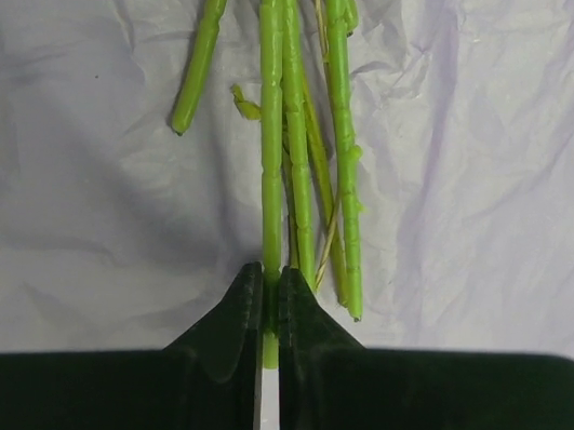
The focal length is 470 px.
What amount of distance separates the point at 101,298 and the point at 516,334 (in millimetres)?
184

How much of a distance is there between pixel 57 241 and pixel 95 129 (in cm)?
3.5

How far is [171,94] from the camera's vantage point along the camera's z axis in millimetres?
124

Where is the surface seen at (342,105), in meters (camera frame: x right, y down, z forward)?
(0.015, -0.031, 0.132)

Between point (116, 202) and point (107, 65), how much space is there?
3.8 centimetres

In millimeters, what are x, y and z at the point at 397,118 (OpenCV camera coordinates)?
(34, -30, 147)

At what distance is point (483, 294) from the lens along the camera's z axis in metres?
0.200

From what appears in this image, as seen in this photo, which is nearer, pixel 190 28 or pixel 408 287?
pixel 190 28

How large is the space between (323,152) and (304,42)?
3.3 cm

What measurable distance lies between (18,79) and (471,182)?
0.145 meters

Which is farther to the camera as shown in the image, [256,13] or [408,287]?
[408,287]

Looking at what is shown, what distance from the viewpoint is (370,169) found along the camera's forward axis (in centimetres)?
15.2

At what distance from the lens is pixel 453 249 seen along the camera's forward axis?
181 millimetres

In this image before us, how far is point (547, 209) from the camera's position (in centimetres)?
18.7

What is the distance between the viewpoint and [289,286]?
12.2 centimetres

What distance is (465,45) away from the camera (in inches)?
5.56

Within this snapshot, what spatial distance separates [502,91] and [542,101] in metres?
0.018

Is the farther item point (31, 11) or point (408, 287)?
point (408, 287)

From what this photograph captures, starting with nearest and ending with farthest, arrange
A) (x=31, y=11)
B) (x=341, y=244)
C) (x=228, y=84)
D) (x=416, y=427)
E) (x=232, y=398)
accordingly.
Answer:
(x=416, y=427), (x=232, y=398), (x=31, y=11), (x=228, y=84), (x=341, y=244)

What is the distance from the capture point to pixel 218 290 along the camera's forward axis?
0.155 metres

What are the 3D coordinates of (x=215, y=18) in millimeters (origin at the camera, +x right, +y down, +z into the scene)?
(-18, -48, 115)

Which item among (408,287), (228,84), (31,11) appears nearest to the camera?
(31,11)

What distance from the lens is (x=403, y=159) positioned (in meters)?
0.155
